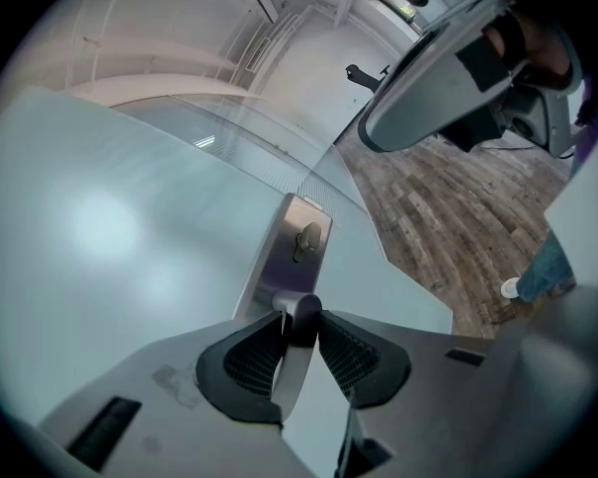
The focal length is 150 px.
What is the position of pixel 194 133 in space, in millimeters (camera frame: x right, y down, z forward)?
(-608, -616, 652)

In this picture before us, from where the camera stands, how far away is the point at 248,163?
79.4cm

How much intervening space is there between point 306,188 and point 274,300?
1.01m

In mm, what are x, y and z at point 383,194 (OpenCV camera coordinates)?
(918, -492, 1474)

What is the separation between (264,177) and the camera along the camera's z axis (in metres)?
0.80

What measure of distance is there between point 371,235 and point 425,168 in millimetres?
856

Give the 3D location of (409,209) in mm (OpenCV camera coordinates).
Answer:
(940, -247, 1091)

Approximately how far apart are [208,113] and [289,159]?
0.83 meters

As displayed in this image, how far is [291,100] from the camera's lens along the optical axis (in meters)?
2.90

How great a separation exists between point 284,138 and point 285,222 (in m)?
1.77

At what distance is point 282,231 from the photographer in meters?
0.14

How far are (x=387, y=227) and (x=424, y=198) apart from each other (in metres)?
0.40

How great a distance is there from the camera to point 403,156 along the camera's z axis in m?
1.40

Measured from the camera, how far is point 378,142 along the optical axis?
6.6 cm

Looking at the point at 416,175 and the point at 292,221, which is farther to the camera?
the point at 416,175

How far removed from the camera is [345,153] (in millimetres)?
3045

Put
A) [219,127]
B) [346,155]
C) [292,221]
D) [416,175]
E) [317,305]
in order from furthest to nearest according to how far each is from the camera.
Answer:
[346,155] > [416,175] > [219,127] > [292,221] > [317,305]

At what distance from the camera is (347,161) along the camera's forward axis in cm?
272.5

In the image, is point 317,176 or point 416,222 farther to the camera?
point 317,176

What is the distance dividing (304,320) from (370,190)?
1957mm

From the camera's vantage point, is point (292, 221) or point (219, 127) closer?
point (292, 221)

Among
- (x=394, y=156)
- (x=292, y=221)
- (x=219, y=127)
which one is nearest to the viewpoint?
(x=292, y=221)

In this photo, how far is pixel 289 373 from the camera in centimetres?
8.6
